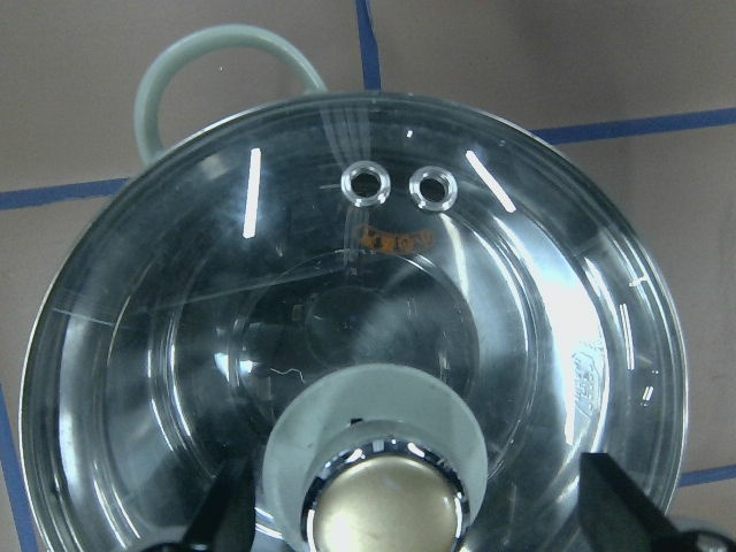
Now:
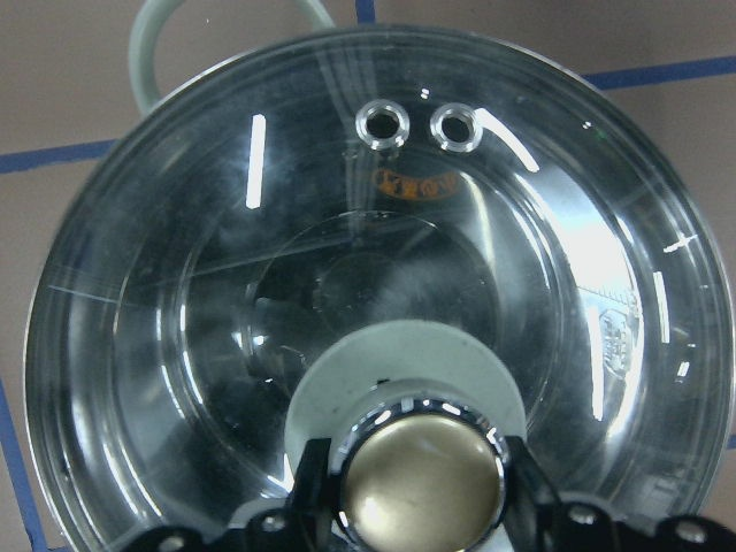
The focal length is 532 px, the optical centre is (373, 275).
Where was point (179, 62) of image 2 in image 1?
[183, 115]
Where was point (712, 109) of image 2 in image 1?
[676, 161]
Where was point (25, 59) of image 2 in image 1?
[38, 110]
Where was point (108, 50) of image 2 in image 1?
[116, 103]
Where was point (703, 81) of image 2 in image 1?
[667, 135]
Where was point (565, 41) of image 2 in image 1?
[540, 99]
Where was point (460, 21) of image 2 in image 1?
[444, 79]
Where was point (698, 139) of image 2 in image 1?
[664, 188]
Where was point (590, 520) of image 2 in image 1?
on the gripper
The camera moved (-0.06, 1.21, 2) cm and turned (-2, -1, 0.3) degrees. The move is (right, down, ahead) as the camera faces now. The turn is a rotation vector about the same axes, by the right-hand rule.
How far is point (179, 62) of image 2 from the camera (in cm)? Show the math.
Same point in image 1: (183, 115)
Lens distortion: small
Corrected for the turn = (183, 115) rotated by (2, 1, -0.3) degrees = (190, 97)
Shift in y = 97 - 62 = 35 px
Pixels from centre = 97 - 275 = -178 px
Depth = (focal length × move down - pixels from centre × move ahead) / shift = (532 × 1.21 - (-178) × 2) / 35 = (643.72 - (-356)) / 35 = 999.72 / 35 = 28.6 cm
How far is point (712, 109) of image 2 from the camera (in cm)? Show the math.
Same point in image 1: (676, 161)
Lens distortion: small
Corrected for the turn = (676, 161) rotated by (2, 1, -0.3) degrees = (690, 139)
Shift in y = 139 - 109 = 30 px
Pixels from centre = 139 - 275 = -136 px
Depth = (focal length × move down - pixels from centre × move ahead) / shift = (532 × 1.21 - (-136) × 2) / 30 = (643.72 - (-272)) / 30 = 915.72 / 30 = 30.5 cm
